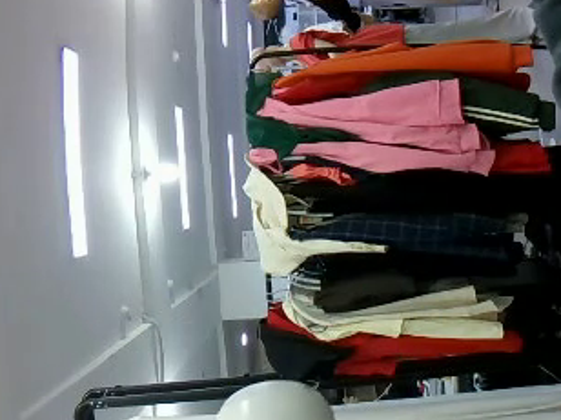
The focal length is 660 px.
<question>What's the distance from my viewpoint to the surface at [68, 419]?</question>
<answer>Depth: 2.87 metres.</answer>
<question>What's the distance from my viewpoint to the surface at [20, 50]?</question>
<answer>Depth: 2.74 metres.</answer>
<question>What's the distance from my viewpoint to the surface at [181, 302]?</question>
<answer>Depth: 5.11 metres.</answer>
